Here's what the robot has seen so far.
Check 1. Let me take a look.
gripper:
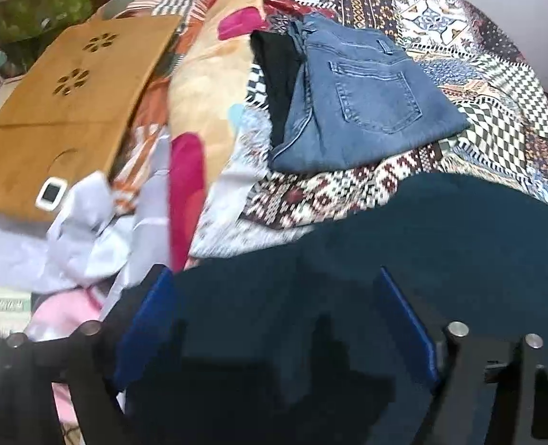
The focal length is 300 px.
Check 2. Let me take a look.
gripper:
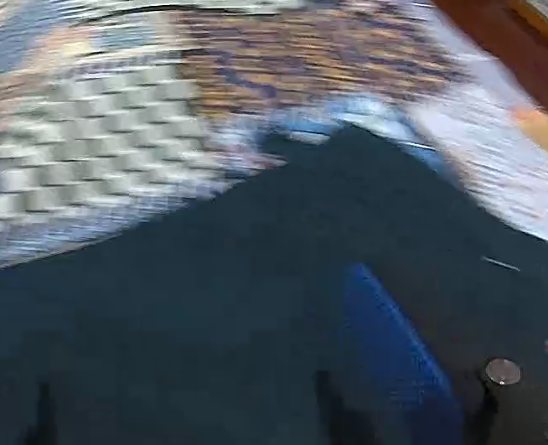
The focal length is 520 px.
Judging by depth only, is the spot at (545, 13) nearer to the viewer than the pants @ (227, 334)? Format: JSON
{"value": false}

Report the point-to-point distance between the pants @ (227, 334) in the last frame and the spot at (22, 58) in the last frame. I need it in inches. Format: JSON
{"value_in": 11.3}

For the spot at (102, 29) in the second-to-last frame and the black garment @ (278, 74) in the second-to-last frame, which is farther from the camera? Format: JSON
{"value": "spot at (102, 29) in the second-to-last frame"}

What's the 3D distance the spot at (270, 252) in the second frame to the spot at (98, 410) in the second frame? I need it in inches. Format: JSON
{"value_in": 5.2}

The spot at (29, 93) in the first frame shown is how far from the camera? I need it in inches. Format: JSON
{"value_in": 14.9}

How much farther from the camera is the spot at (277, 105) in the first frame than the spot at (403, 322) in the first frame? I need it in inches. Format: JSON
{"value_in": 11.9}

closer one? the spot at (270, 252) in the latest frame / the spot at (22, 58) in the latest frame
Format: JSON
{"value": "spot at (270, 252) in the latest frame"}

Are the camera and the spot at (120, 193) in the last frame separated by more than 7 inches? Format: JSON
{"value": true}

